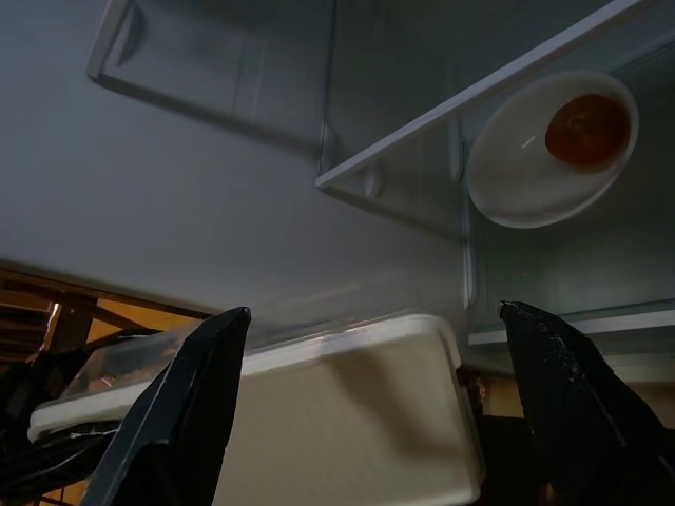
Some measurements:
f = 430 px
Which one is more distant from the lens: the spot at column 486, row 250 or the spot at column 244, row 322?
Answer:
spot at column 486, row 250
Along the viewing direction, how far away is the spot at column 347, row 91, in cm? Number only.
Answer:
40.5
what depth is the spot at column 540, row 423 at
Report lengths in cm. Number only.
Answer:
8.5
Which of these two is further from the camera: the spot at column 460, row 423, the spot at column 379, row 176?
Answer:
spot at column 379, row 176
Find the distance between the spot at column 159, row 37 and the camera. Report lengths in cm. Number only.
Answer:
30.1
